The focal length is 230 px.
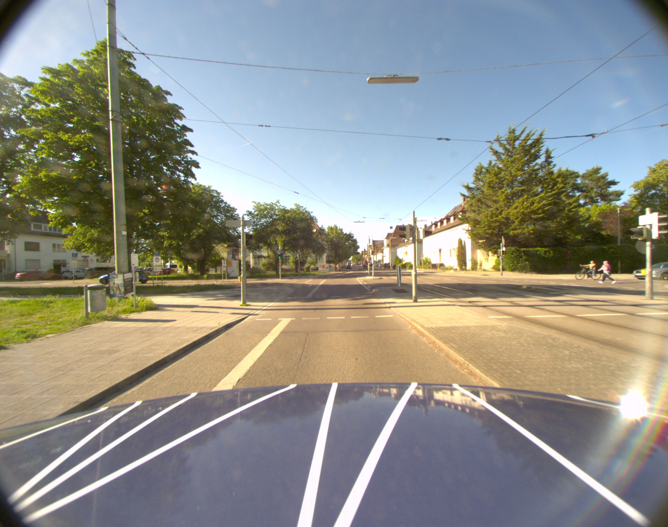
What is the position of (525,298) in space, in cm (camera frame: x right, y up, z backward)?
(807, -136, -997)

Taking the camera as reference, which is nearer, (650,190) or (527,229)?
(527,229)

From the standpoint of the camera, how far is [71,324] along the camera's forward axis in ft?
20.3

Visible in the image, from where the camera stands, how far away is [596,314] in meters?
6.84

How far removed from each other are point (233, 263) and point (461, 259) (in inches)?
1256

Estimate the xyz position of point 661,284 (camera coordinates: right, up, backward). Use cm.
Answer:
(2061, -120, -1483)

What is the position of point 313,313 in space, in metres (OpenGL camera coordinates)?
(-0.75, -1.64, -8.19)

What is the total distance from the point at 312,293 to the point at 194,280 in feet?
68.5

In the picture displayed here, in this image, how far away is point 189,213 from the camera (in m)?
14.1

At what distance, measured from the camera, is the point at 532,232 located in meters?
24.3

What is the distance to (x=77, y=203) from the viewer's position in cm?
1082

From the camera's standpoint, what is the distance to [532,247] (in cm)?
2733

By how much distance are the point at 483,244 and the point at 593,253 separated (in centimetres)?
999

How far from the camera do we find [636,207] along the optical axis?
2939 cm

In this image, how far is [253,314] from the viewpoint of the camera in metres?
8.21

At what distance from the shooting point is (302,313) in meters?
8.10

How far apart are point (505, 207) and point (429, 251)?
2290 centimetres

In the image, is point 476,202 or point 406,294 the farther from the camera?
point 476,202

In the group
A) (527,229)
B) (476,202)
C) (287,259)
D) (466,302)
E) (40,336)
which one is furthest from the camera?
(287,259)

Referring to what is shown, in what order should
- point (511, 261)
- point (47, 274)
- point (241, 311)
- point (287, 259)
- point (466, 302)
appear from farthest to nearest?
point (287, 259), point (47, 274), point (511, 261), point (466, 302), point (241, 311)

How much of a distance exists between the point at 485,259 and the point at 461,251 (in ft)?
11.9

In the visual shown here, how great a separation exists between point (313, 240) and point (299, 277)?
218 inches

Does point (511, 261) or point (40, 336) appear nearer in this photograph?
point (40, 336)
